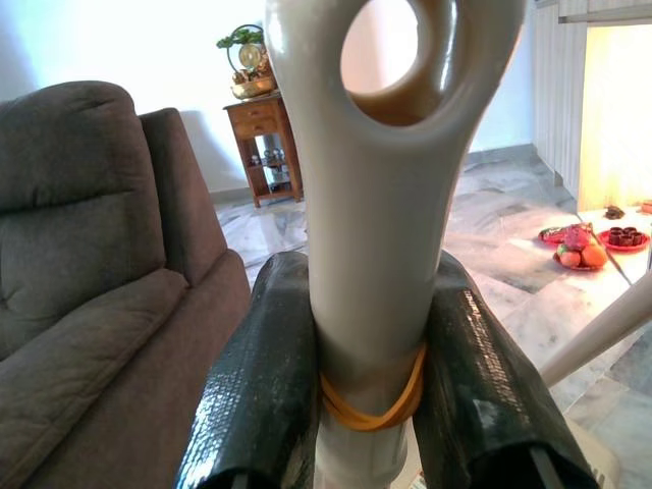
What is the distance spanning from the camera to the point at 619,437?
2.891 feet

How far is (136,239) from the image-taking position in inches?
32.44

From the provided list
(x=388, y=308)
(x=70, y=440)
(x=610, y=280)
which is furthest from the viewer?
(x=610, y=280)

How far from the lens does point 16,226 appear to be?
0.844 metres

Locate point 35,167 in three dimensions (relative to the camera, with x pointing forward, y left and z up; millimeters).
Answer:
(800, 566, 145)

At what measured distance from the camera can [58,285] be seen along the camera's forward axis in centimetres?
81.4

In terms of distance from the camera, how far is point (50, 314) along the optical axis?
827 millimetres

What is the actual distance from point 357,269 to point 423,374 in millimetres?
21

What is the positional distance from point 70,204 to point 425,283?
0.917 m

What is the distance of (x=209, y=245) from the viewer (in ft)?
3.232

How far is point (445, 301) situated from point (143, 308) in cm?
81.1

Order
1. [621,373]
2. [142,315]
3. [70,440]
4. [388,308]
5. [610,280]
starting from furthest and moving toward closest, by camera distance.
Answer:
1. [610,280]
2. [621,373]
3. [142,315]
4. [70,440]
5. [388,308]

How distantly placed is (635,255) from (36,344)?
1716mm

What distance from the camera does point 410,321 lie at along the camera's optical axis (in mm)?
65

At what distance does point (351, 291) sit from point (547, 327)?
1364 mm

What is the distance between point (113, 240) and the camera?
806 mm

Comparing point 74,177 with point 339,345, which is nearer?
point 339,345

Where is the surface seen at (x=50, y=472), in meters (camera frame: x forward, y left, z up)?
(0.541, 0.361, -0.298)

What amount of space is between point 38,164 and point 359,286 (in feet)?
3.084

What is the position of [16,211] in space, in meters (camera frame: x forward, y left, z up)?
(0.847, 0.636, 0.064)

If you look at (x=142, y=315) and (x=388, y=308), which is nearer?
(x=388, y=308)

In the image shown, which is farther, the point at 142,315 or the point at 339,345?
the point at 142,315

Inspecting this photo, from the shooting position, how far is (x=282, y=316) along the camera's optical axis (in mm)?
64
